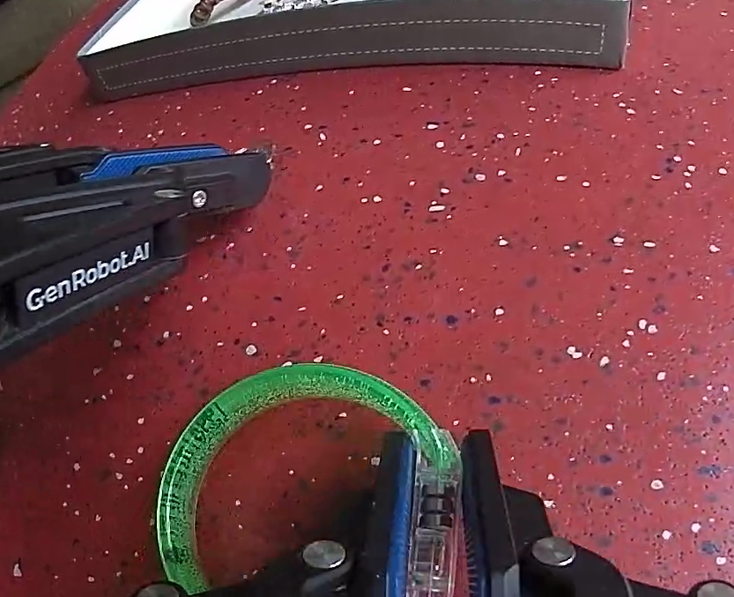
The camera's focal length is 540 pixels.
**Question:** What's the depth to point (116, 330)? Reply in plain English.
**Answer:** I'd say 7.4 in.

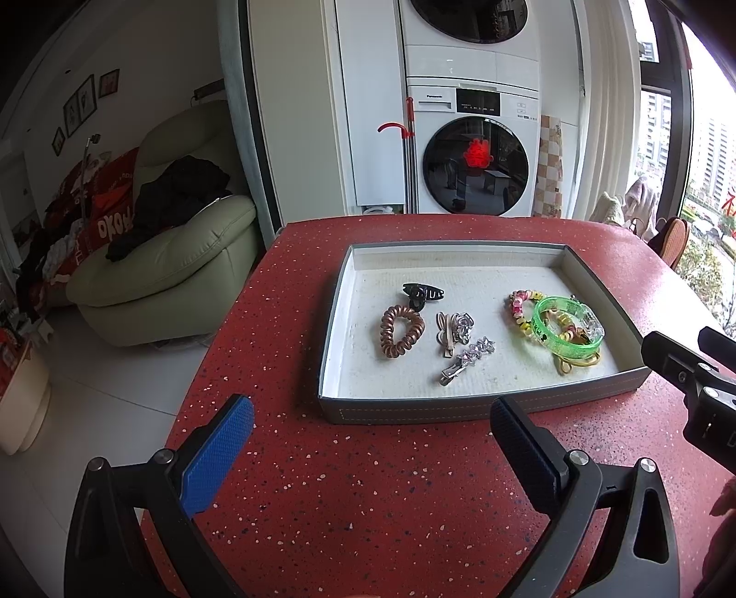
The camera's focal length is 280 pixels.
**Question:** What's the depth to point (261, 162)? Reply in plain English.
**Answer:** I'd say 34.4 in.

